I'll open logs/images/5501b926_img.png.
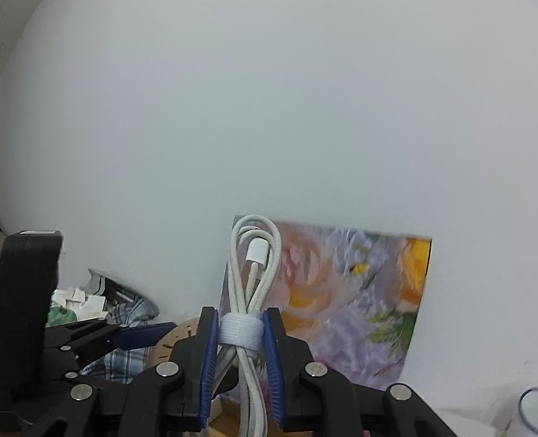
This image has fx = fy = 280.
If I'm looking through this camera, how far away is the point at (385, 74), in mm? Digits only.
346

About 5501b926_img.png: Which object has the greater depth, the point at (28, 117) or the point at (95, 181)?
point at (28, 117)

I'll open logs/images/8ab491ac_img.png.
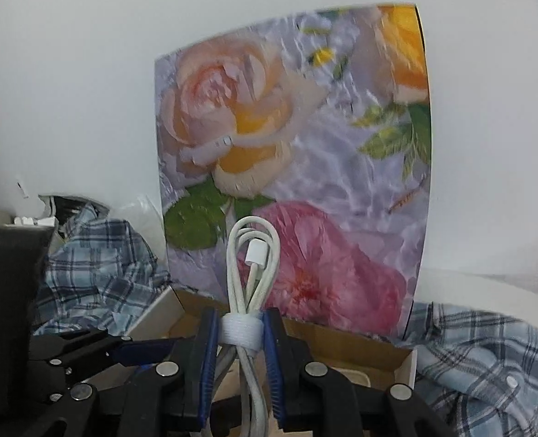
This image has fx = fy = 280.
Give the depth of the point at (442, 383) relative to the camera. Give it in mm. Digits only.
156

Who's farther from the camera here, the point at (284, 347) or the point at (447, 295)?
point at (447, 295)

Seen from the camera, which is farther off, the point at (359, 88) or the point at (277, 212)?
point at (277, 212)

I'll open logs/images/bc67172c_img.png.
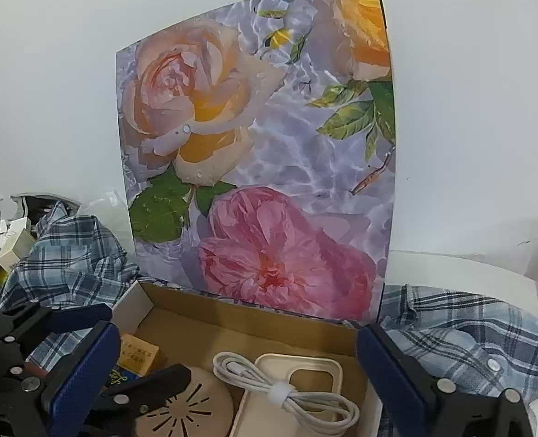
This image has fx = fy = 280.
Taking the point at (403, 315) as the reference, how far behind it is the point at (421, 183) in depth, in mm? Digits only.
48

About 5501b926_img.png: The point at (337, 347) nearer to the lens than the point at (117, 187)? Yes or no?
yes

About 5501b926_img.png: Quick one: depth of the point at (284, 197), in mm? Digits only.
441

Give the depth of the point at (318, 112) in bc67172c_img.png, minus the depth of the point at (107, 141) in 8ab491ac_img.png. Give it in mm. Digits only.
-226

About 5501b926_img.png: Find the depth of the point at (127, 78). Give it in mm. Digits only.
590

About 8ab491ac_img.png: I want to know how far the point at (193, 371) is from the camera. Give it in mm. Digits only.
74

